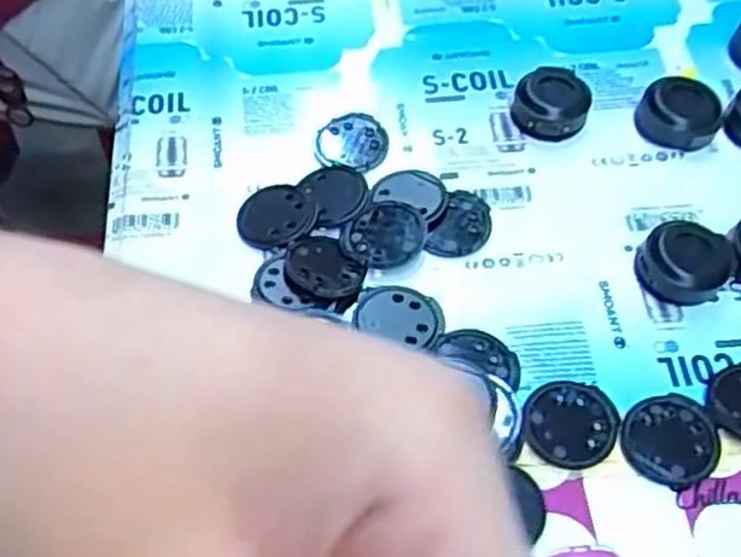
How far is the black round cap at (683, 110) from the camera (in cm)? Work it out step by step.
Endpoints: (633, 114), (722, 114)
Real size: about 3.5 cm
Size in pixels = 722 - 633 = 89 px
Focal length: about 800 px
Distance = focal length * real size / size in pixels = 800 * 3.5 / 89 = 31.5 cm
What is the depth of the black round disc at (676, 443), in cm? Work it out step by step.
Endpoints: (619, 443), (720, 443)
Real size: about 3.2 cm
Size in pixels = 720 - 619 = 101 px
Distance = focal length * real size / size in pixels = 800 * 3.2 / 101 = 25.3 cm
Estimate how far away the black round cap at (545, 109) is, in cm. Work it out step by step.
Endpoints: (510, 104), (591, 104)
Real size: about 3.3 cm
Size in pixels = 591 - 510 = 81 px
Distance = focal length * real size / size in pixels = 800 * 3.3 / 81 = 32.6 cm
